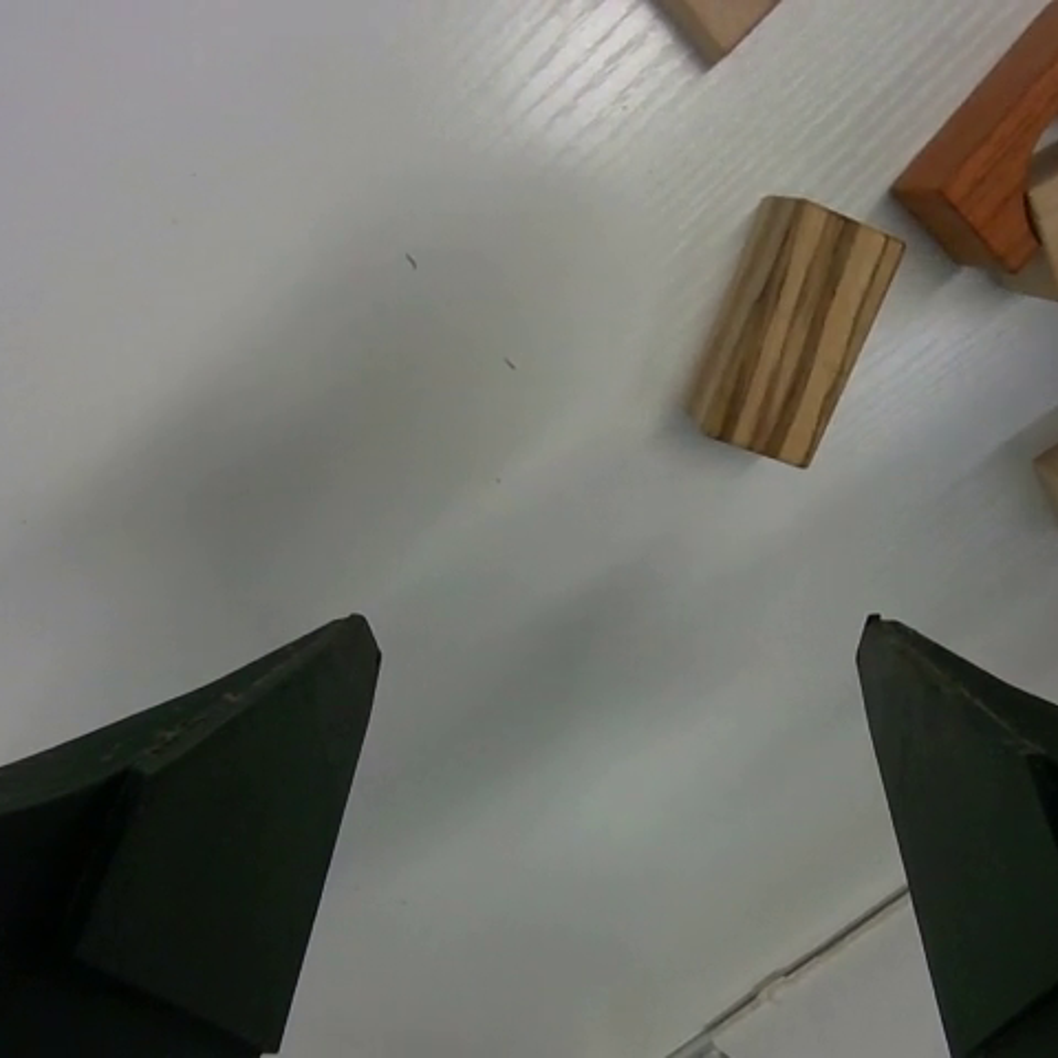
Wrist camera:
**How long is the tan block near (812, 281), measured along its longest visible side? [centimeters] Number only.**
5.8

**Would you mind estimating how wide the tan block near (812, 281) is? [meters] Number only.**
0.036

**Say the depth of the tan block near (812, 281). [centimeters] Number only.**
20.3

